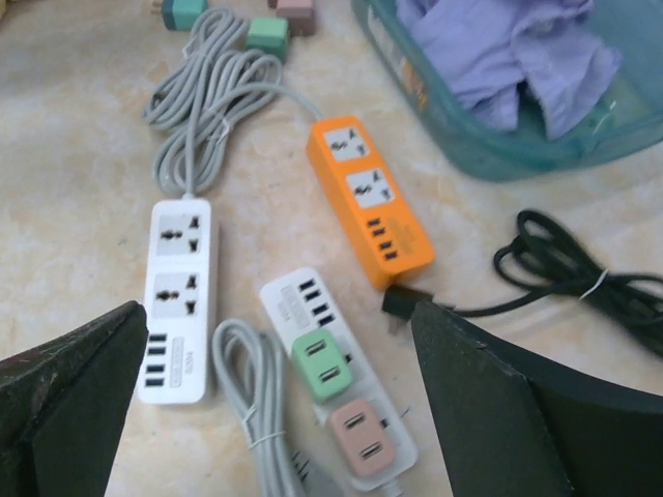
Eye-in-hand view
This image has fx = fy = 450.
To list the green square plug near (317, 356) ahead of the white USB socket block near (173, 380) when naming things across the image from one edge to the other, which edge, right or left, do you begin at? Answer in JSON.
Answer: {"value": "right"}
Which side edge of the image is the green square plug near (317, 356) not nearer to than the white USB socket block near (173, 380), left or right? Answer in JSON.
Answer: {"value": "left"}
